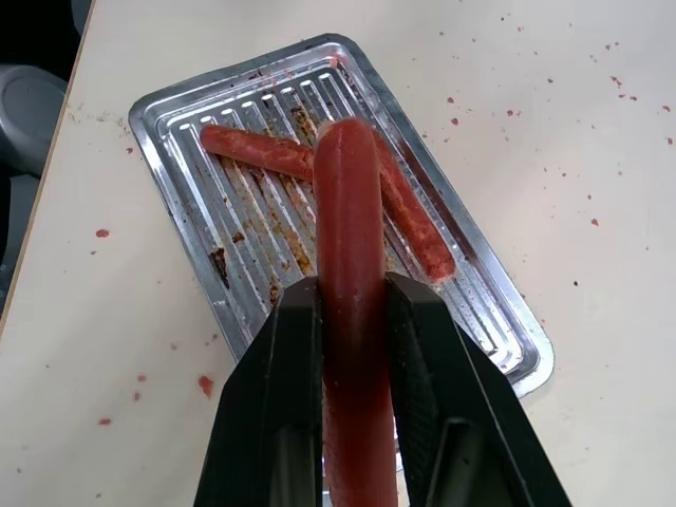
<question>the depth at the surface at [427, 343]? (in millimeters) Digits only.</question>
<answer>67</answer>
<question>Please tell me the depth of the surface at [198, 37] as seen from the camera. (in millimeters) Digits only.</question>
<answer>241</answer>
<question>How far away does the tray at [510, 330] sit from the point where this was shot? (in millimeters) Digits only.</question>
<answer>198</answer>
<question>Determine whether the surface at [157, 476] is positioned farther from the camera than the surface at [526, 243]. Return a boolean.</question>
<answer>false</answer>
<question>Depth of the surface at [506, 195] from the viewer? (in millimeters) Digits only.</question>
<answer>222</answer>
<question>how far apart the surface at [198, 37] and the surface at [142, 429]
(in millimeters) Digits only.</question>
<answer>211</answer>
